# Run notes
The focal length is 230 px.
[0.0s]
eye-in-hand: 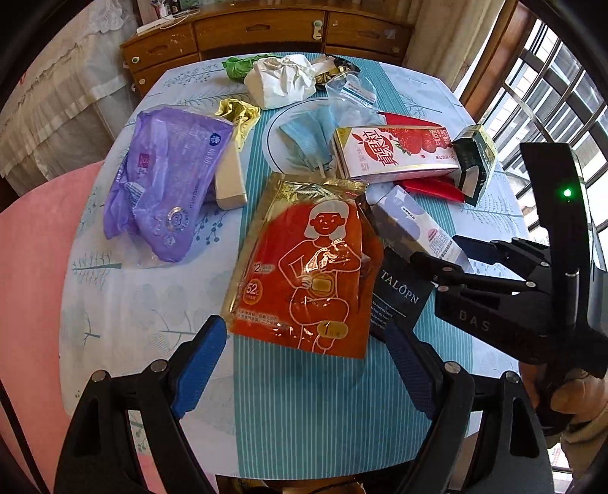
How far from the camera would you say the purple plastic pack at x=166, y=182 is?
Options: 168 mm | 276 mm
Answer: 168 mm
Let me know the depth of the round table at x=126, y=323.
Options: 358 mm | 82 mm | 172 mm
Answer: 172 mm
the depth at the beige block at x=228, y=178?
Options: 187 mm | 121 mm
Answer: 187 mm
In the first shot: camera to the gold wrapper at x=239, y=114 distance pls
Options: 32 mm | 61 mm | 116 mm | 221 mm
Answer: 221 mm
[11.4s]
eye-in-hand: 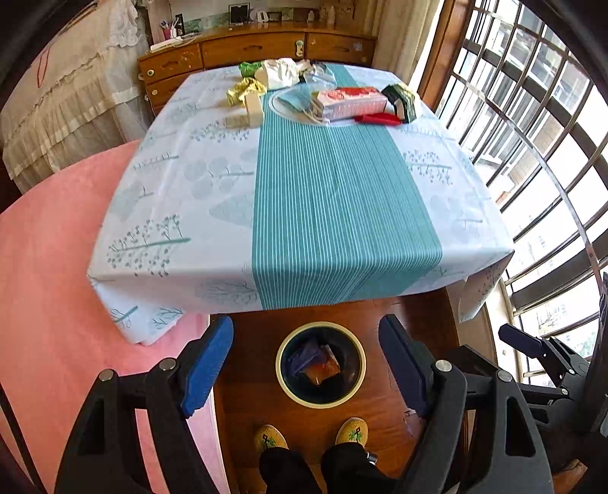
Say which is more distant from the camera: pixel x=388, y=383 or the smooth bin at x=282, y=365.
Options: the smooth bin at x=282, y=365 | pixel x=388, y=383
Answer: pixel x=388, y=383
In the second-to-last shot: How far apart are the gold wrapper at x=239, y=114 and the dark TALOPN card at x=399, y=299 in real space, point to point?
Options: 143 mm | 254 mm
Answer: 254 mm
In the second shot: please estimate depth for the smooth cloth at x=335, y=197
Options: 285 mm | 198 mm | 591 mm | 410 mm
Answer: 285 mm
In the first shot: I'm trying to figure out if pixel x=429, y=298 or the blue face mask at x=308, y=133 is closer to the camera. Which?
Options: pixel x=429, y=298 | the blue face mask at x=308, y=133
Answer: pixel x=429, y=298
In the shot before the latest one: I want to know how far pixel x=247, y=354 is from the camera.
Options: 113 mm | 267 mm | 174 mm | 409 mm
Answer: 174 mm
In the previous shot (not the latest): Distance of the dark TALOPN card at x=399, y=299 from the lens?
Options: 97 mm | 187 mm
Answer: 187 mm
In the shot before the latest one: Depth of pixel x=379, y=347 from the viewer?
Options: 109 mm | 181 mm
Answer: 181 mm
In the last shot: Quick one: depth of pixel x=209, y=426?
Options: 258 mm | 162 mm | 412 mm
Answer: 412 mm
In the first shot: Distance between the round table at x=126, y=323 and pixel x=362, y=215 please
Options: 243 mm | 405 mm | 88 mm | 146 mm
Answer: 243 mm
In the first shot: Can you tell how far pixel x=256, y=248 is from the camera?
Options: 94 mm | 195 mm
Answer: 195 mm
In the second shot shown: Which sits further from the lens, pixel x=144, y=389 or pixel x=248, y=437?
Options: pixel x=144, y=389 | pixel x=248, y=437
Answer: pixel x=248, y=437
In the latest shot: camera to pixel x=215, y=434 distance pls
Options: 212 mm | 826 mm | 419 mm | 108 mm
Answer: 419 mm
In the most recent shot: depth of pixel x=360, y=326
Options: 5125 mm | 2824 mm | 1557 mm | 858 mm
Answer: 858 mm
